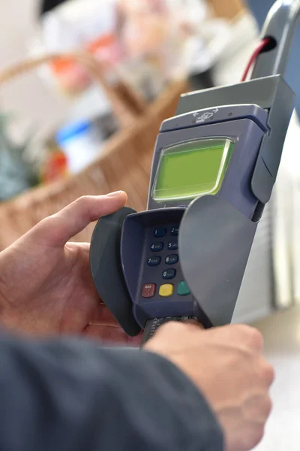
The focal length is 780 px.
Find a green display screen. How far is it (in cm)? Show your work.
Position in the image: (192, 169)
Opposite edges: (152, 192), (233, 145)
Span in pixels = √((233 - 152)² + (192 - 145)²) = 94 px
Physical span ≈ 6.9 cm
Depth = focal length × physical span / span in pixels = 780 × 6.9 / 94 = 57.3 cm
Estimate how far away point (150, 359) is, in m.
0.440
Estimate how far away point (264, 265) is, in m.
0.748
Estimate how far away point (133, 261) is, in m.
0.589
